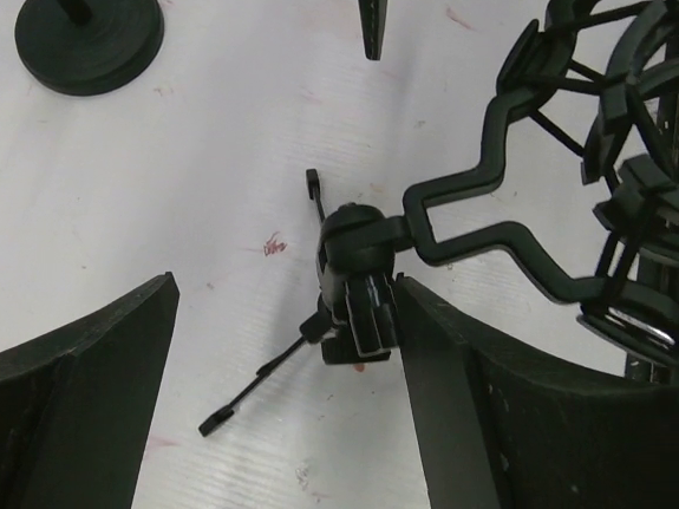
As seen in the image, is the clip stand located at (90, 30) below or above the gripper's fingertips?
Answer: Above
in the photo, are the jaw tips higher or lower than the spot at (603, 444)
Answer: Higher
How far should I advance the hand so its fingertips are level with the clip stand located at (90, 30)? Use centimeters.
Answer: About 26 centimeters
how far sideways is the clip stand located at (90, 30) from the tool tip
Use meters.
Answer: Left 0.16 meters
